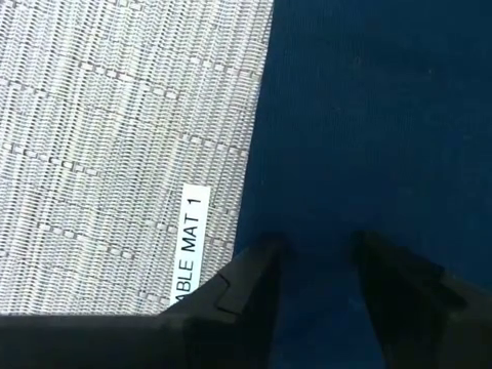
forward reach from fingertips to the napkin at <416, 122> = 0.4 inches
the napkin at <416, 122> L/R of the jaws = Right
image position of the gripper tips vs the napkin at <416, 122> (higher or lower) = Lower
